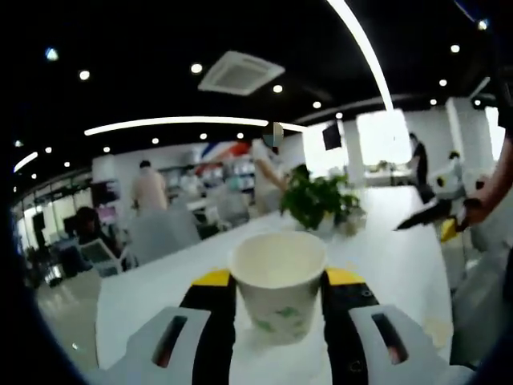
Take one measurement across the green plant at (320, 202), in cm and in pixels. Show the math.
True span ~ 24.4 cm
Edge pixels: (314, 229), (326, 178)
Span in pixels = sqrt((326 - 314)**2 + (229 - 178)**2) = 52 px
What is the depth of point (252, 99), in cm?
344.9
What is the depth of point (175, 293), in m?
0.473
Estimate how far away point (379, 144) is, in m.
4.528
